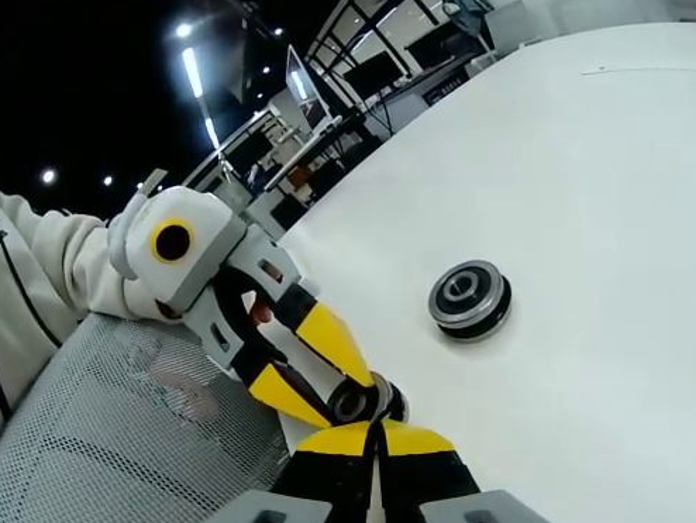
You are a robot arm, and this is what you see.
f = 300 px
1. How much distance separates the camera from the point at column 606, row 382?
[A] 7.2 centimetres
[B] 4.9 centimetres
[A]
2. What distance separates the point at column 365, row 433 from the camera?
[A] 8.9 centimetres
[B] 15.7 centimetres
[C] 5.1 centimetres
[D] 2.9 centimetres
[A]
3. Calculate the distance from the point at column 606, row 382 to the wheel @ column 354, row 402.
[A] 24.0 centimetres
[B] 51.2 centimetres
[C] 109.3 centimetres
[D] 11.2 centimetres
[D]
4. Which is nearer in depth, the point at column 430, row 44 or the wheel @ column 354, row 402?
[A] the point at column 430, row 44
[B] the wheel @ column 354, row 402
[B]
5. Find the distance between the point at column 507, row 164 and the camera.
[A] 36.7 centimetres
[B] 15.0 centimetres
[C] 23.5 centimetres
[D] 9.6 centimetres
[C]
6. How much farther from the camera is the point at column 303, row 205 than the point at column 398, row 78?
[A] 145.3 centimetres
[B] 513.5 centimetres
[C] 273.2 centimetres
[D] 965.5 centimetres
[A]
